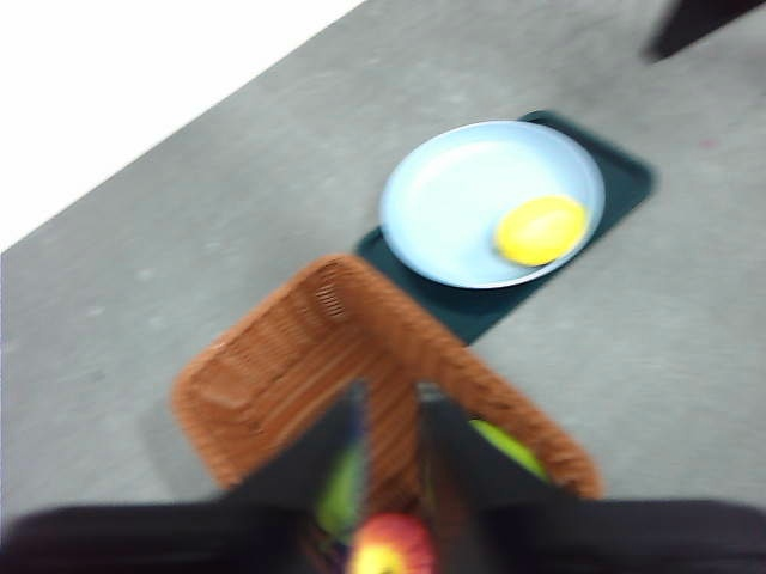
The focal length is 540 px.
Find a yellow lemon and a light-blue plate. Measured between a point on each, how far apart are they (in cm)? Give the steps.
Yellow lemon: at (546, 226), depth ≈ 46.6 cm
Light-blue plate: at (450, 191), depth ≈ 56.6 cm
Offset in the image plane ≈ 8.6 cm
Depth offset = 56.6 − 46.6 = 10.0 cm
Distance = √(offset in the image plane² + depth offset²) = √(8.6² + 10.0²) = 13.2 cm
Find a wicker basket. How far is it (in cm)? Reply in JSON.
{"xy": [336, 325], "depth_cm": 50.6}
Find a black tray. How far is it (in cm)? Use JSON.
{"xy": [469, 311], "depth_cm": 48.5}
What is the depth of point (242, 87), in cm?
75.8
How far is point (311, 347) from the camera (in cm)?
49.9
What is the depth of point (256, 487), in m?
0.081
